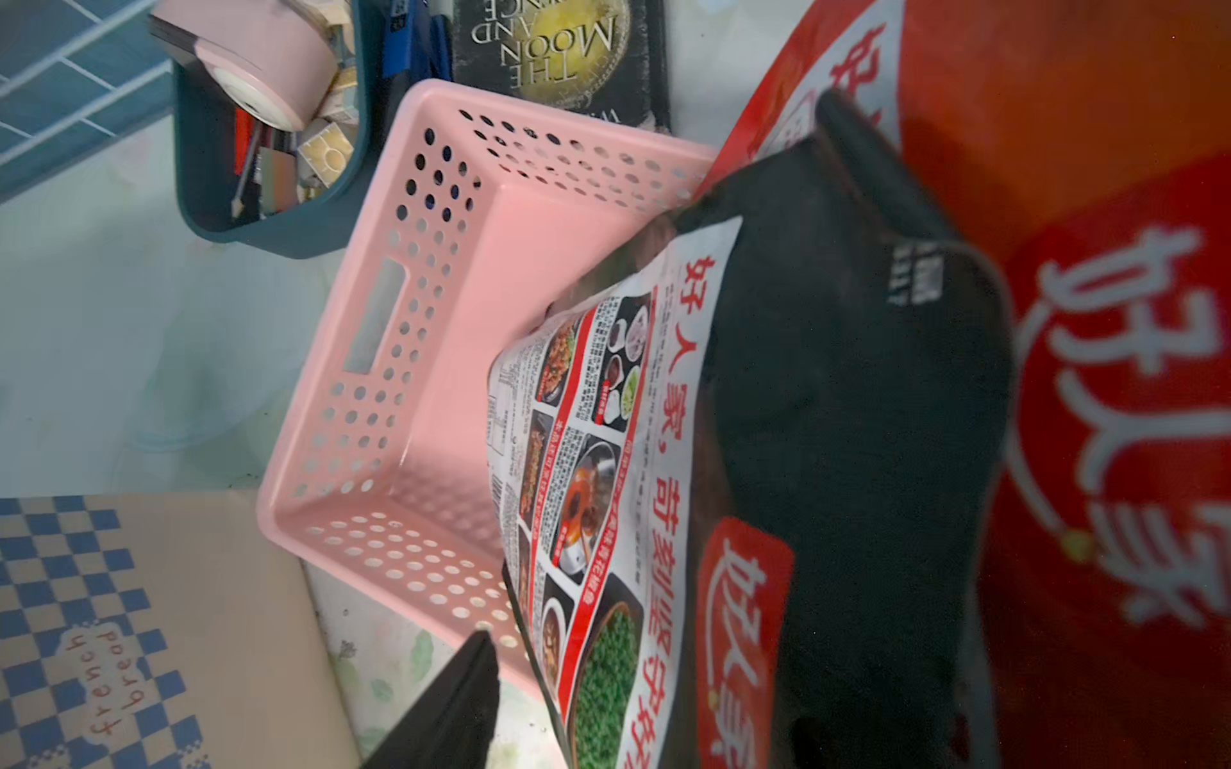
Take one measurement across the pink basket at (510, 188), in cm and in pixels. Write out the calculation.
Physical size ≈ 25.1 cm
Edge pixels: (392, 608), (557, 110)
Size in pixels = √((557 - 392)² + (608 - 110)²) = 525 px
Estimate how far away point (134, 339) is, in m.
0.40
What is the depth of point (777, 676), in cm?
7.5
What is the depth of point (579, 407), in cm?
15.6
